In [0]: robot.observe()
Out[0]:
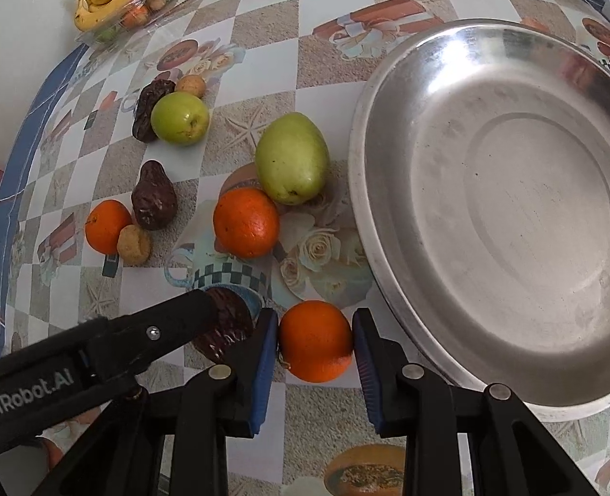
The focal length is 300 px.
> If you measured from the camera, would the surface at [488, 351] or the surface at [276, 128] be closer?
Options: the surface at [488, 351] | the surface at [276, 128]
the surface at [488, 351]
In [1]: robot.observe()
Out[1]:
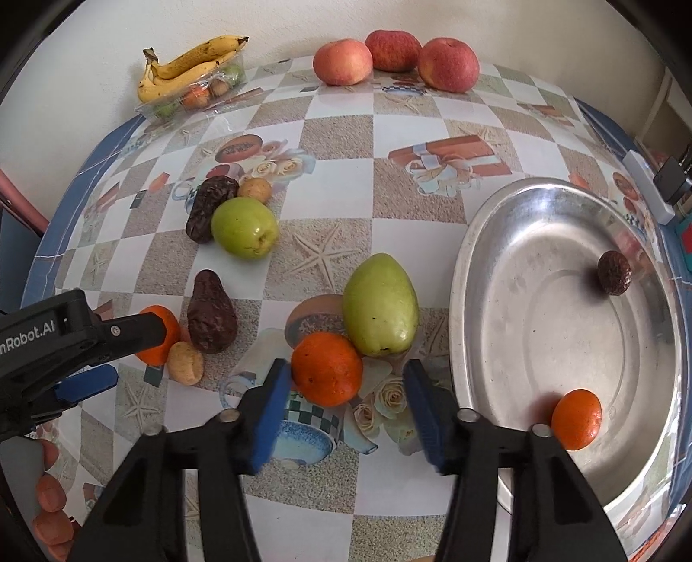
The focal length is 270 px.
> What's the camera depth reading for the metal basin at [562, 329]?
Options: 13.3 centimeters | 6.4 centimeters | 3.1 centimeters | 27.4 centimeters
13.3 centimeters
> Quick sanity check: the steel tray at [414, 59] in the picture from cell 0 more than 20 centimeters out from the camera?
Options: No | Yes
No
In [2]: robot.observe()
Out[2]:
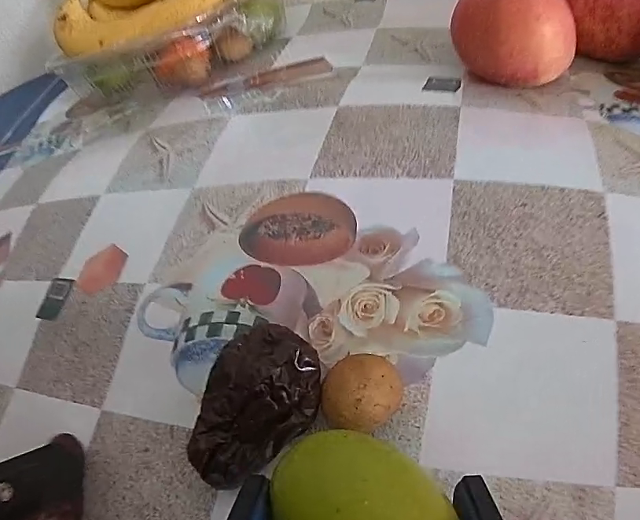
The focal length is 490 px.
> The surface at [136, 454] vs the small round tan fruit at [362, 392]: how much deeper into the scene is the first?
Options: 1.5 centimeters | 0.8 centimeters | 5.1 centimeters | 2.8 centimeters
2.8 centimeters
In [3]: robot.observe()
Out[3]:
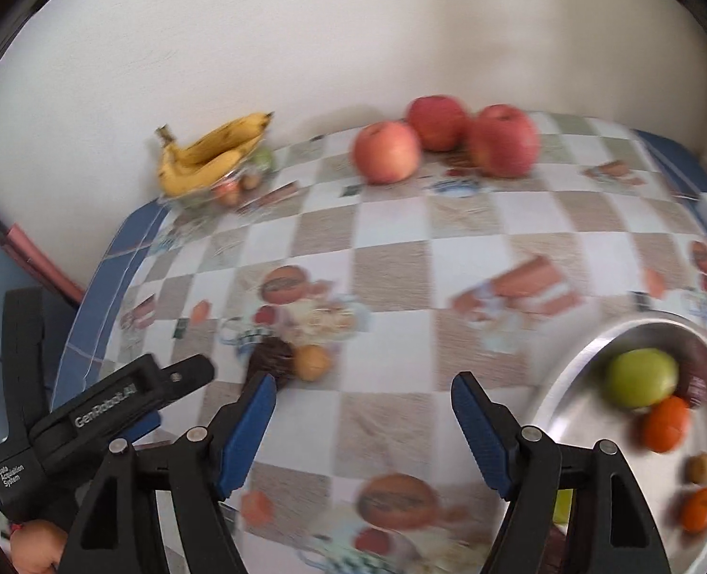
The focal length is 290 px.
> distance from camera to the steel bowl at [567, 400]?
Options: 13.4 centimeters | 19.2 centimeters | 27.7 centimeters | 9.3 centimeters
13.4 centimeters
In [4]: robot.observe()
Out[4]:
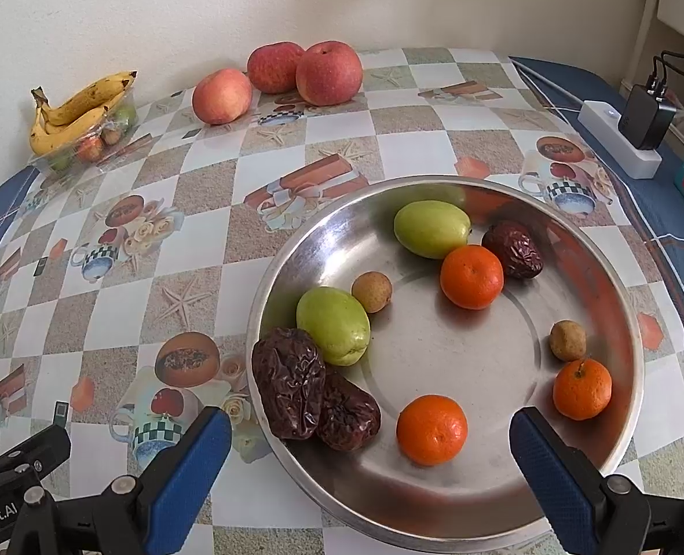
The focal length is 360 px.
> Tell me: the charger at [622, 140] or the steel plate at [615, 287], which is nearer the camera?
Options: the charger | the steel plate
the steel plate
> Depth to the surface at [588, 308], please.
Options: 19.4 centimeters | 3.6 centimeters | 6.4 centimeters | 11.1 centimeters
19.4 centimeters
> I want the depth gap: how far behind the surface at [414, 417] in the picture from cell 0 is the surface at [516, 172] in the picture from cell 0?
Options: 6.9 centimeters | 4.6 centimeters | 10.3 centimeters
6.9 centimeters
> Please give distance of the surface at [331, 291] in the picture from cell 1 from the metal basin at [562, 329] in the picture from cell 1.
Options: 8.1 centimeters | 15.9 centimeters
15.9 centimeters
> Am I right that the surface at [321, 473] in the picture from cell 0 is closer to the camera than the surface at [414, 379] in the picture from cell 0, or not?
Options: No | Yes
No
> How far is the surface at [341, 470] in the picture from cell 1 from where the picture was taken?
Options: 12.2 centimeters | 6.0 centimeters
12.2 centimeters
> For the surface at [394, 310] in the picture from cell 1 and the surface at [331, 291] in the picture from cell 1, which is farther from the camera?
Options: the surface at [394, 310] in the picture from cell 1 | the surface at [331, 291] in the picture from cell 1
the surface at [331, 291] in the picture from cell 1
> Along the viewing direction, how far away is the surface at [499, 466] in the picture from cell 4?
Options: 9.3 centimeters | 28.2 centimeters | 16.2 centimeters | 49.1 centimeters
16.2 centimeters
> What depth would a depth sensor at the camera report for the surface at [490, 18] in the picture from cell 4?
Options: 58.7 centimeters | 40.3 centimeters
40.3 centimeters
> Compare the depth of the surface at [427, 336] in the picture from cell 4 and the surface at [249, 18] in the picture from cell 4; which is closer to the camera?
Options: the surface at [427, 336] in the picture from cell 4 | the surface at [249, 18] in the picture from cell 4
the surface at [427, 336] in the picture from cell 4
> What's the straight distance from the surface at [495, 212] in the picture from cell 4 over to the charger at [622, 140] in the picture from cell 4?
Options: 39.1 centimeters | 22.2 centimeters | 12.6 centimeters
22.2 centimeters
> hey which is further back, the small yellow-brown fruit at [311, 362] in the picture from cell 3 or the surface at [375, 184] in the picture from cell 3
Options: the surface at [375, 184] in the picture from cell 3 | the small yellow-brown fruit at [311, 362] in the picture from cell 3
the surface at [375, 184] in the picture from cell 3
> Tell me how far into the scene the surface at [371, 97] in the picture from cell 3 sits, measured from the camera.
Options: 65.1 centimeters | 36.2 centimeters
36.2 centimeters
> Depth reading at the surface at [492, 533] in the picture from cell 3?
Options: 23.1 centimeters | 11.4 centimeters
11.4 centimeters
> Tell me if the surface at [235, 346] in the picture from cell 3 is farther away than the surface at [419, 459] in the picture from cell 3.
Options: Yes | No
Yes
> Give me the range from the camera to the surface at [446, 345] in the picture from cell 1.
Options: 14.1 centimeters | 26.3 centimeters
14.1 centimeters
